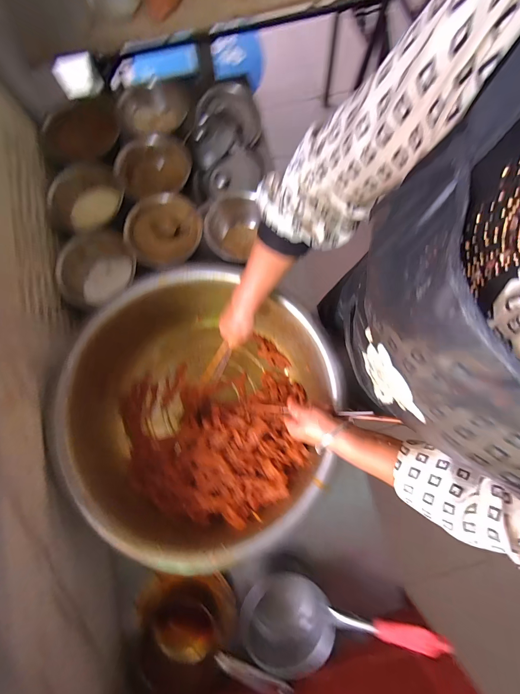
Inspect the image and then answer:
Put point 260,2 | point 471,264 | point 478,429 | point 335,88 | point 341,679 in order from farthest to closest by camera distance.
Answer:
point 335,88 > point 260,2 > point 341,679 > point 478,429 > point 471,264

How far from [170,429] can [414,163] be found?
66.9 cm

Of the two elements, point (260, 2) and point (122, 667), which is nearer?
point (122, 667)

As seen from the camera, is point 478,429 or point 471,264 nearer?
point 471,264

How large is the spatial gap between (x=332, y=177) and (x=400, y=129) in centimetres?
9.0

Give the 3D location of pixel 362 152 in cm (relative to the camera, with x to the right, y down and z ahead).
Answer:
(8.9, -16.9, 24.8)

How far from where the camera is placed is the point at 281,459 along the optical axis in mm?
604

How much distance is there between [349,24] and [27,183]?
1550 mm

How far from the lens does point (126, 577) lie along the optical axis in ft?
2.097

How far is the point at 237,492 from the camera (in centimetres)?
58.5

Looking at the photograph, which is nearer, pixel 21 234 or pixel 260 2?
pixel 21 234

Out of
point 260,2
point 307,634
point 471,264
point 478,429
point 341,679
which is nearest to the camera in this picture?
point 471,264

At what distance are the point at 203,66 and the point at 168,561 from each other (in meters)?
2.164

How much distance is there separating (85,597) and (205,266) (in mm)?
676

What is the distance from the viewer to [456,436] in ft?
0.741

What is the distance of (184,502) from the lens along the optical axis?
611 mm

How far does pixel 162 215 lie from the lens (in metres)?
0.717

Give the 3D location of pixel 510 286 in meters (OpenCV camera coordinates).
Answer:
(0.146, -0.035, 0.166)

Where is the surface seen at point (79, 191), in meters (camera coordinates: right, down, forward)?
(-0.475, -0.408, 0.747)

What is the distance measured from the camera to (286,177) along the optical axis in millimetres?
343

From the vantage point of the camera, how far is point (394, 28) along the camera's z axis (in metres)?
1.110

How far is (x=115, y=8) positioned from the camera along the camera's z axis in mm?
754

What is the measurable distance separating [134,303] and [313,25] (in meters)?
1.536
